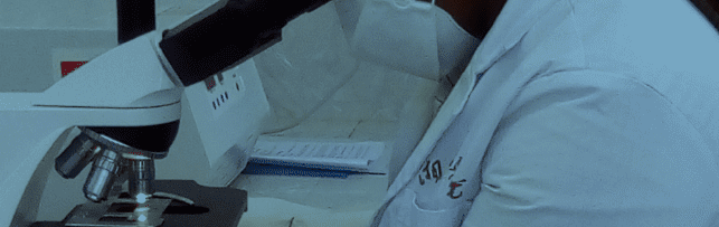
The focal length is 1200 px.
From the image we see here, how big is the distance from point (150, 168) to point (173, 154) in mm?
862

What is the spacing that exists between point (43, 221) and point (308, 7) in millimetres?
318

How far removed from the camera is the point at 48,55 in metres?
1.77

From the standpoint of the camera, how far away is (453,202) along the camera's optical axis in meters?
0.87

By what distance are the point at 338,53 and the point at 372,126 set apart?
0.17 meters

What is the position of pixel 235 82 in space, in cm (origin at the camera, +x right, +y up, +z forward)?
(-12, 3, 118)

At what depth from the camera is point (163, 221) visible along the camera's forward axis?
102 centimetres

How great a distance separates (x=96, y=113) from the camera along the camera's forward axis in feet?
3.06

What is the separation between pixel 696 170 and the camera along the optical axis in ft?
2.45

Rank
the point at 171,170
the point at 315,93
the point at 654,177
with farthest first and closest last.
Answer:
the point at 315,93 > the point at 171,170 > the point at 654,177

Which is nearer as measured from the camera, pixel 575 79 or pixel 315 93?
pixel 575 79

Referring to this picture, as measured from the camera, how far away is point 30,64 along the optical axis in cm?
178

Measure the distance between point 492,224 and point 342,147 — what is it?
1487 millimetres

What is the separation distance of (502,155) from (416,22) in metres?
0.16

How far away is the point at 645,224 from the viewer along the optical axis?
731 millimetres

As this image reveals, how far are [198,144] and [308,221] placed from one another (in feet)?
0.89

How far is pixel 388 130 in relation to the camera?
2.45m

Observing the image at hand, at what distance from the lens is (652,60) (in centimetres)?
76

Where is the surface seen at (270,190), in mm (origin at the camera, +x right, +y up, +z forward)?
(-150, -129, 1998)

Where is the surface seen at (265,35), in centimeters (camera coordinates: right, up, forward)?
(-7, 6, 93)

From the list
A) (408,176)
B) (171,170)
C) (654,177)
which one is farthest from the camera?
(171,170)

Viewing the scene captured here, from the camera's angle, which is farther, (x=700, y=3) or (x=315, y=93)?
(x=315, y=93)

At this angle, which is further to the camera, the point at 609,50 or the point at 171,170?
the point at 171,170
